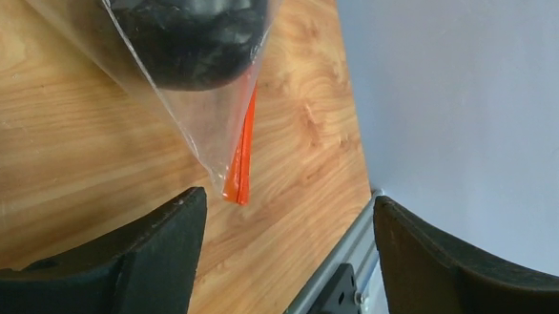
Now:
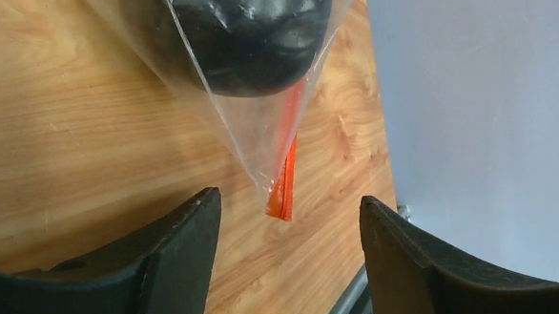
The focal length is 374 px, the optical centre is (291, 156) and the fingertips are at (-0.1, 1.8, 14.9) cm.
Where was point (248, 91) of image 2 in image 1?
[194, 85]
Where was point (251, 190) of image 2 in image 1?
[209, 178]
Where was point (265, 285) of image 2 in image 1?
[230, 268]
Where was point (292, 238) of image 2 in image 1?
[258, 222]
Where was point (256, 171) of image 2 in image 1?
[211, 161]
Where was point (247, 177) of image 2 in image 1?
[201, 165]
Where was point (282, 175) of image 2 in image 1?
[238, 162]
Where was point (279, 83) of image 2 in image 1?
[224, 77]
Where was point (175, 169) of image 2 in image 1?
[131, 161]
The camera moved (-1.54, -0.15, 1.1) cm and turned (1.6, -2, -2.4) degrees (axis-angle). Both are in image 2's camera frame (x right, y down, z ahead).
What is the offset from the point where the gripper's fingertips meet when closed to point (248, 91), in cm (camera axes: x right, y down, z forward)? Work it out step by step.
In image 1: (194, 85)
Lens distortion: small
Without the rotation = (194, 85) rotated by (-1.6, 2, 2.4) degrees = (211, 93)
Parallax in x = 211 − 248 = -37 px
Pixels from centre = 211 − 291 = -80 px
Depth = (focal length × move right − pixels from centre × move ahead) / parallax = (374 × (-1.54) − (-80) × 1.1) / (-37) = (-575.96 − (-88)) / (-37) = -487.96 / (-37) = 13.2 cm
Right of the camera = (x − centre x) × depth / focal length = (248 − 291) × 13.2 / 374 = -1.5 cm
Down from the camera = (y − centre y) × depth / focal length = (91 − 156) × 13.2 / 374 = -2.3 cm
Offset = (right, down, depth) − fingertips = (-1.5, -2.3, 13.2) − (-0.1, 1.8, 14.9) = (-1.4, -4.1, -1.7) cm
Would closing now pinch that exact spot? no
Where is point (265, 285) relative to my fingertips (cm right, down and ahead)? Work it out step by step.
In image 1: (230, 268)
Lens distortion: small
Without the rotation = (230, 268) rotated by (-1.6, 2, 2.4) degrees = (238, 276)
Parallax in x = 238 − 265 = -27 px
Pixels from centre = 238 − 291 = -53 px
Depth = (focal length × move right − pixels from centre × move ahead) / parallax = (374 × (-1.54) − (-53) × 1.1) / (-27) = (-575.96 − (-58.3)) / (-27) = -517.66 / (-27) = 19.2 cm
Right of the camera = (x − centre x) × depth / focal length = (265 − 291) × 19.2 / 374 = -1.3 cm
Down from the camera = (y − centre y) × depth / focal length = (285 − 156) × 19.2 / 374 = 6.6 cm
Offset = (right, down, depth) − fingertips = (-1.3, 6.6, 19.2) − (-0.1, 1.8, 14.9) = (-1.2, 4.8, 4.3) cm
Would closing now pinch that exact spot? no
